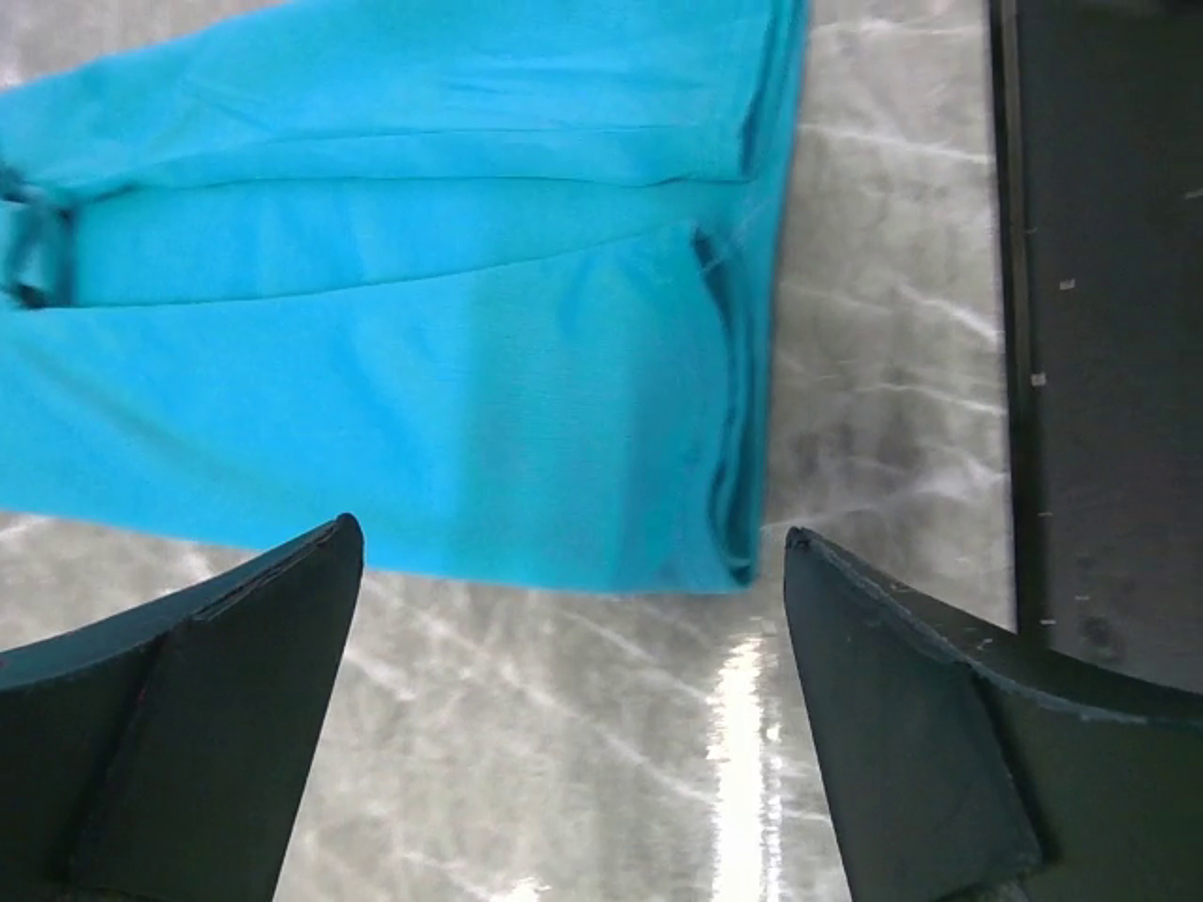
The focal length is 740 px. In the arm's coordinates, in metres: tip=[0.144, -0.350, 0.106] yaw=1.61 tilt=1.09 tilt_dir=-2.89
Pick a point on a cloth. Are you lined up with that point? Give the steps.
Cloth: pixel (420, 267)
Spot straight below the gripper: (680, 555)
Offset right in the picture ≈ -0.107 m
Offset up in the picture ≈ 0.112 m
Picture right, in the arm's axes = (cos(yaw), sin(yaw)) = (cos(1.61), sin(1.61)) = (-0.039, 0.999)
Picture up, in the arm's axes = (-sin(yaw), cos(yaw)) = (-0.999, -0.039)
Move = offset right × picture right + offset up × picture up = -0.107 × (-0.039, 0.999) + 0.112 × (-0.999, -0.039) = (-0.108, -0.111) m
Goal = tip + move = (0.144, -0.350) + (-0.108, -0.111) = (0.036, -0.461) m
Distance to move = √((-0.108)² + (-0.111)²) = 0.155 m
Lined up (within 0.02 m)? 0.155 ≥ 0.02, so no
